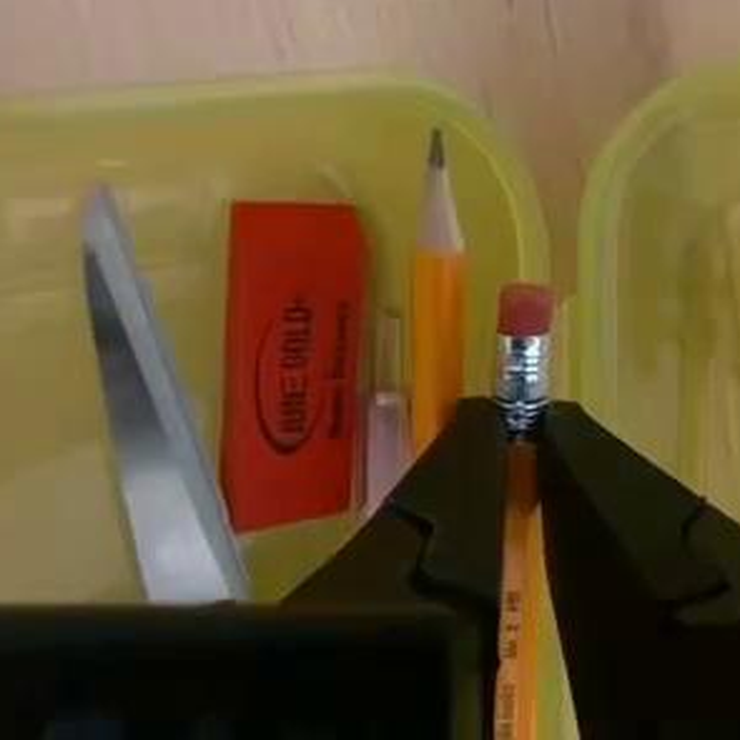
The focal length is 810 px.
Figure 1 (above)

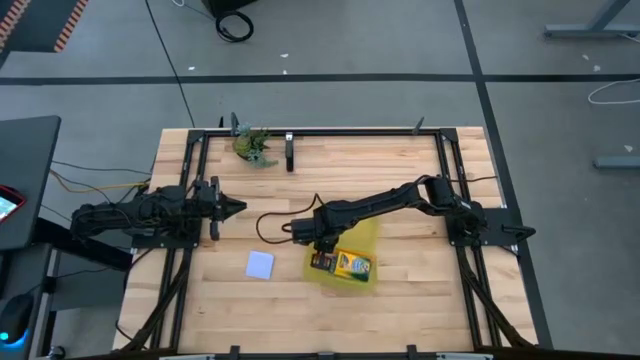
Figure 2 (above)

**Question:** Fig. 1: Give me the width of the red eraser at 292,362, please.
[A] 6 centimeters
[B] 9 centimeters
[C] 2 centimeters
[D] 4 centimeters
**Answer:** [C] 2 centimeters

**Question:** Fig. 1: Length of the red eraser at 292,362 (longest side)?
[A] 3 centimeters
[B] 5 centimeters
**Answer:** [B] 5 centimeters

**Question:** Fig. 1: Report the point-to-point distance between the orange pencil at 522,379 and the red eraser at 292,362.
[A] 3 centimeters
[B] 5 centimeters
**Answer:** [B] 5 centimeters

